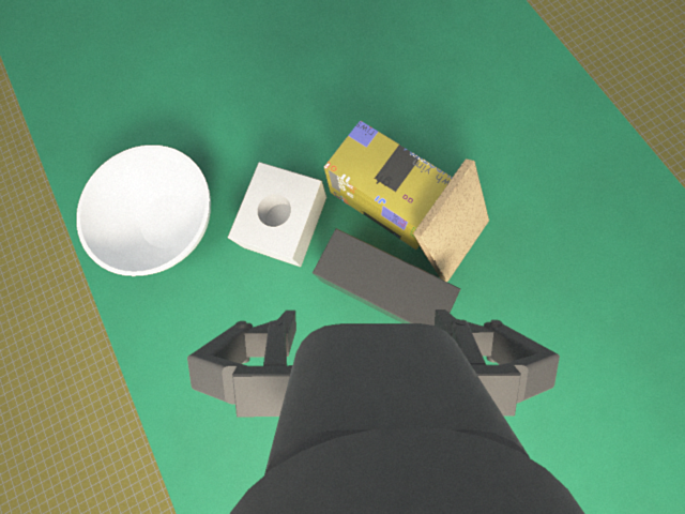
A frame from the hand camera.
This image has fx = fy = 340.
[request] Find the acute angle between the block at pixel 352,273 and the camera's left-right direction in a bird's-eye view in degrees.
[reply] 27°
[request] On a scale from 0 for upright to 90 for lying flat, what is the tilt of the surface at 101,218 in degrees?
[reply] 35°
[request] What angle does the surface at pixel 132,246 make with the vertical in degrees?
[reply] 47°
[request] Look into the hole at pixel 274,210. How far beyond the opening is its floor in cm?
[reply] 2.3 centimetres
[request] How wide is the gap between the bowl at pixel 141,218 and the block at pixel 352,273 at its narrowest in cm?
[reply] 9.7 centimetres
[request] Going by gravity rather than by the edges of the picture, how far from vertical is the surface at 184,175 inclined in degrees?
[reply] 39°
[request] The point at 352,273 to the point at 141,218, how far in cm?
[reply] 21.0 centimetres
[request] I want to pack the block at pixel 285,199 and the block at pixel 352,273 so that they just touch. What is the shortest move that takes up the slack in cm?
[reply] 2.2 centimetres
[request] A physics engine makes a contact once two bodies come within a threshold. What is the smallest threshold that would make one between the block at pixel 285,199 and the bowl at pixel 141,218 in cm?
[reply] 2.0 centimetres
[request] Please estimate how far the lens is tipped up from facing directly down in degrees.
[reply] 12°
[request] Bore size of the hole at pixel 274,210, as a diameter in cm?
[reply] 2.8 centimetres
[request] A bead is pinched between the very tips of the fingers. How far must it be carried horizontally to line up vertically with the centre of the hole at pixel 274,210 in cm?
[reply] 11.2 centimetres
